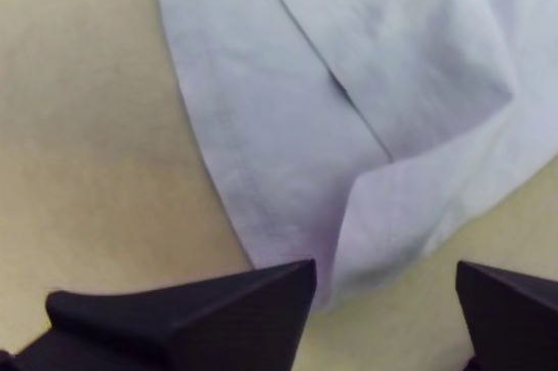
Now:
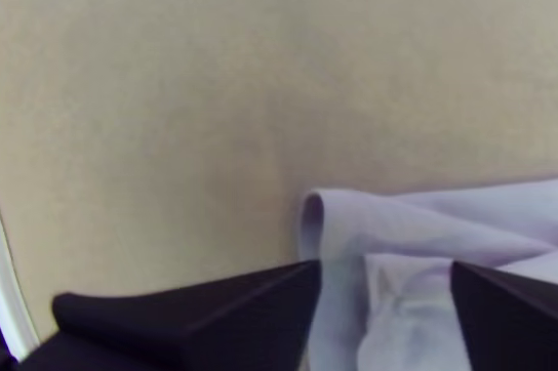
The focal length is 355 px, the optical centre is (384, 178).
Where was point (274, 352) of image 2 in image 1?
on the gripper
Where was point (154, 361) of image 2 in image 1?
on the gripper
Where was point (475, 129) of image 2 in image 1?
out of view
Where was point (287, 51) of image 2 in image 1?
out of view
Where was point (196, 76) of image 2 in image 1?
out of view
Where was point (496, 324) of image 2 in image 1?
on the gripper
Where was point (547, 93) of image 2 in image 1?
out of view
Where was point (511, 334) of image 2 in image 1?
on the gripper
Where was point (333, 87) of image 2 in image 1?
out of view
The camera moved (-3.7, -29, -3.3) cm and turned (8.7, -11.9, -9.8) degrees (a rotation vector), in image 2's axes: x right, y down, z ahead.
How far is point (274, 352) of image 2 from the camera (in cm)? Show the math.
In image 1: it moves with the camera, so can't triangulate
Depth by eye ≈ 7.3 cm
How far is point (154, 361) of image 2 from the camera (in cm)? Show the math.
In image 1: it moves with the camera, so can't triangulate
Depth by eye ≈ 3.9 cm
